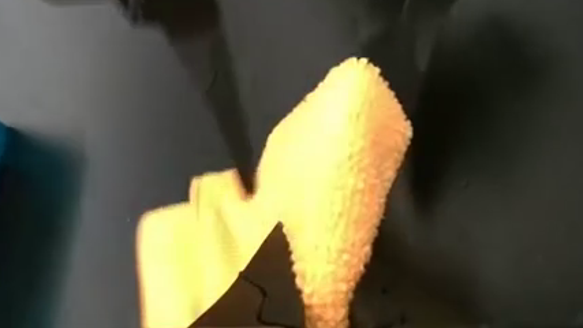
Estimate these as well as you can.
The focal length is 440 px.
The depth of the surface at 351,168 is 8.7 cm.
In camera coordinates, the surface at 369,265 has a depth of 7.9 cm.
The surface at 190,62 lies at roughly 14.7 cm from the camera.
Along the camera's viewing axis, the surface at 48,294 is 27.1 cm out.
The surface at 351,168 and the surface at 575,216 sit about 12.8 cm from each other.
